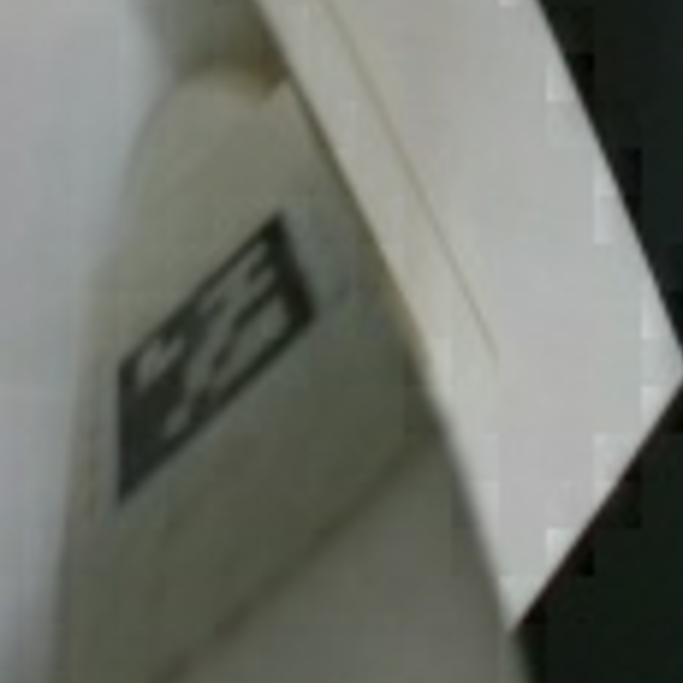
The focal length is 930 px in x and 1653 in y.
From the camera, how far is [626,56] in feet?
0.517

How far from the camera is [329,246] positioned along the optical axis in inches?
3.54

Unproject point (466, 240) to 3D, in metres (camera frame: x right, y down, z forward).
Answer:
(0.016, -0.008, 0.127)

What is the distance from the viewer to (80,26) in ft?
0.444

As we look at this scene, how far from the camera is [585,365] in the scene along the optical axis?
0.441 feet

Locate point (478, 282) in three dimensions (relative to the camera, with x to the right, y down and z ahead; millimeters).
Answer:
(18, -5, 128)

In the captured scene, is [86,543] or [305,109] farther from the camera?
[305,109]

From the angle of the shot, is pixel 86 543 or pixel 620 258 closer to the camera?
pixel 86 543

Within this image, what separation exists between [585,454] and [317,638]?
83mm

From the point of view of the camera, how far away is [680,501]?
17.7cm

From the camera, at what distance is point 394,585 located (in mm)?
63

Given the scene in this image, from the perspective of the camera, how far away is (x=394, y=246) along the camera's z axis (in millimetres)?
124

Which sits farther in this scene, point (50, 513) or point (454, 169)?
point (50, 513)

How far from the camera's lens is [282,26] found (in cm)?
11.6

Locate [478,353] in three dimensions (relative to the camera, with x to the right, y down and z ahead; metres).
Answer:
(0.018, 0.001, 0.130)

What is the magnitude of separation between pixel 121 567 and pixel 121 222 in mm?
74

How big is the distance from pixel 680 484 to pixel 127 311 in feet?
0.355

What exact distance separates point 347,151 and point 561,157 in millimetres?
29

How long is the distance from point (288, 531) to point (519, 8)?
0.231ft

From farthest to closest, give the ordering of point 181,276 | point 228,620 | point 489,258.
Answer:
point 489,258
point 181,276
point 228,620

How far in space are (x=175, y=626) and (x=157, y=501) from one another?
1.3 cm

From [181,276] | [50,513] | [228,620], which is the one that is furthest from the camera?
[50,513]

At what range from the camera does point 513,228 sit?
128 mm
